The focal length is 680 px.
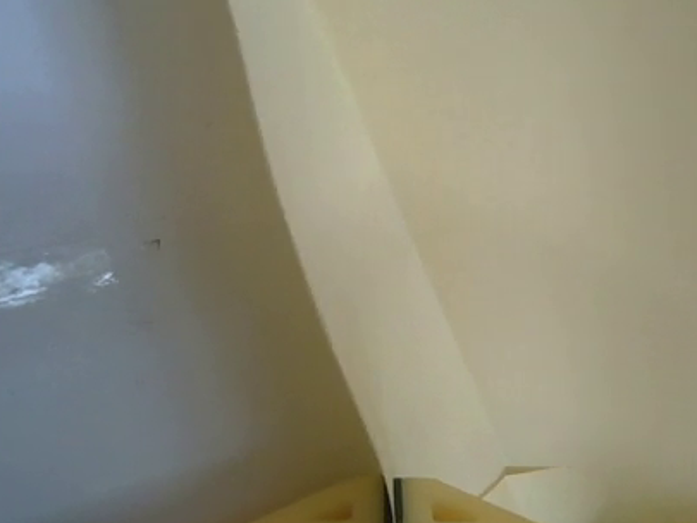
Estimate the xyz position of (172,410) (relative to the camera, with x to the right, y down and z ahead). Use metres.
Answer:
(-0.020, 0.017, 0.079)

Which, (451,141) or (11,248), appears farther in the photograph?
(451,141)

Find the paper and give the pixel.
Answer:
(577, 157)

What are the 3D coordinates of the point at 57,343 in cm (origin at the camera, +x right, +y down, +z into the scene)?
(-2.9, 0.8, 7.1)

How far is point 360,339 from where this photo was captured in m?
0.096

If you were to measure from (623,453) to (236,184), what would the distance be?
0.082 metres

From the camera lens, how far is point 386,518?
0.256ft

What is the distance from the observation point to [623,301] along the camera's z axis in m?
0.109

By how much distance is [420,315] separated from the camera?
103mm

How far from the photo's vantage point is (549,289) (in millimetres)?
108

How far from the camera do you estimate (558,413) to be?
0.376ft

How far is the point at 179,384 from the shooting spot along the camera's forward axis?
0.259 ft

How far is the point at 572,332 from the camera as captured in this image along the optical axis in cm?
11.0

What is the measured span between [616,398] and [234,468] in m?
0.066

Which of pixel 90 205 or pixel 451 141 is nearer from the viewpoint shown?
pixel 90 205

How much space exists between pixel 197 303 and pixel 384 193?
0.105 ft

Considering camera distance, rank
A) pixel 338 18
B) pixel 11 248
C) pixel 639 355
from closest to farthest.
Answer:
pixel 11 248 → pixel 338 18 → pixel 639 355
